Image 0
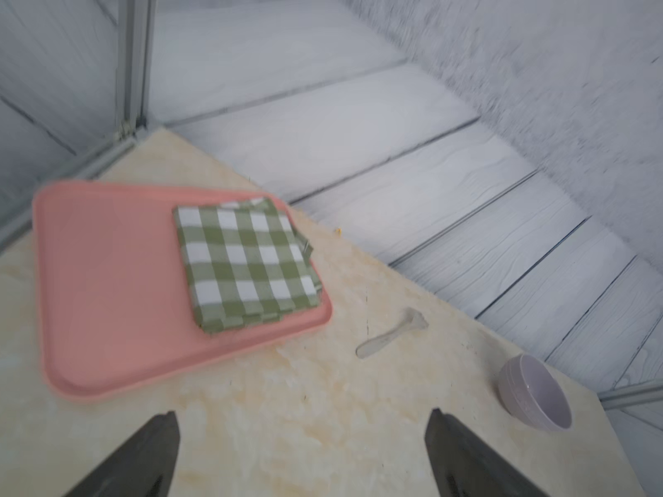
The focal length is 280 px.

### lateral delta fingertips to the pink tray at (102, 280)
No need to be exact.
left: 192 millimeters

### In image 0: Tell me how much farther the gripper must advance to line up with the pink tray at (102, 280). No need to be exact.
roughly 179 millimeters

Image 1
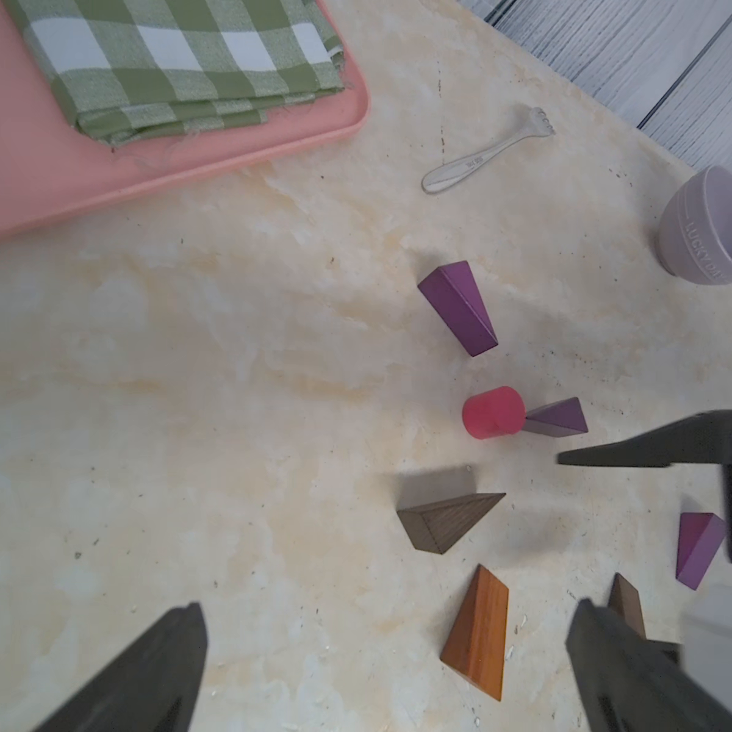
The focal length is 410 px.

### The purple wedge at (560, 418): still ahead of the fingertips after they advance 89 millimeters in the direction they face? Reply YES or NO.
YES

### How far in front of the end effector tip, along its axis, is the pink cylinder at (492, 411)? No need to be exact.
roughly 165 millimeters

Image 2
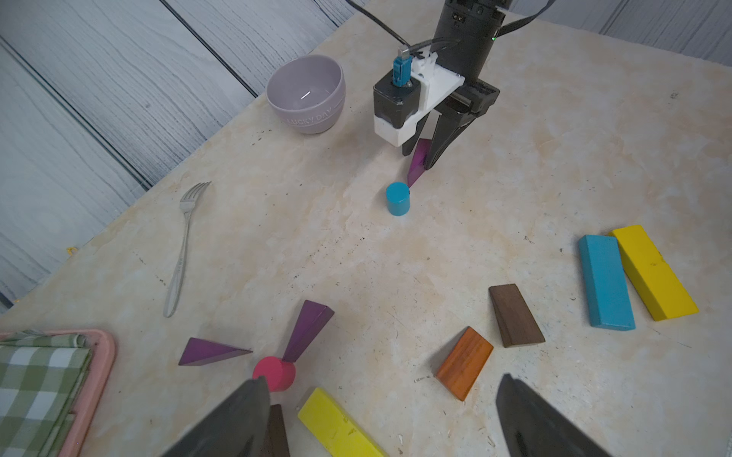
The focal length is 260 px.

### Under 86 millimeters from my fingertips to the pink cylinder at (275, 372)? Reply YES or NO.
NO

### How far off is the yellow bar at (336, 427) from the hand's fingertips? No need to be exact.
roughly 171 millimeters

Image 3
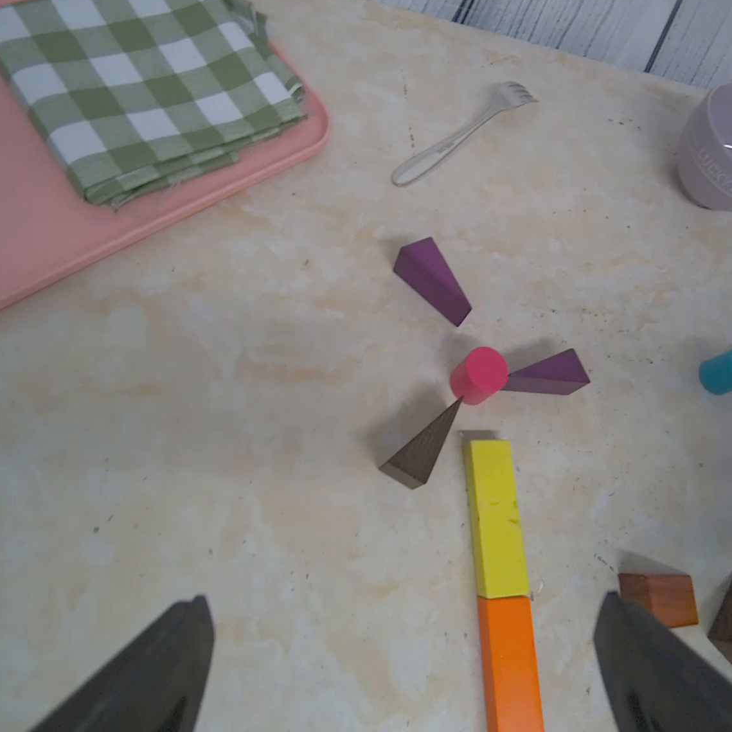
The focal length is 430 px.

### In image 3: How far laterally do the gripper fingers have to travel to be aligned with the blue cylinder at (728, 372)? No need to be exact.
right: 264 millimeters

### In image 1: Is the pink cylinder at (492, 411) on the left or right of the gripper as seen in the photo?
right

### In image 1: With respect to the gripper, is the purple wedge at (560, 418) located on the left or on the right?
right

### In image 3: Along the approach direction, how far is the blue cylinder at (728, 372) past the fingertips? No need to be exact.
roughly 239 millimeters

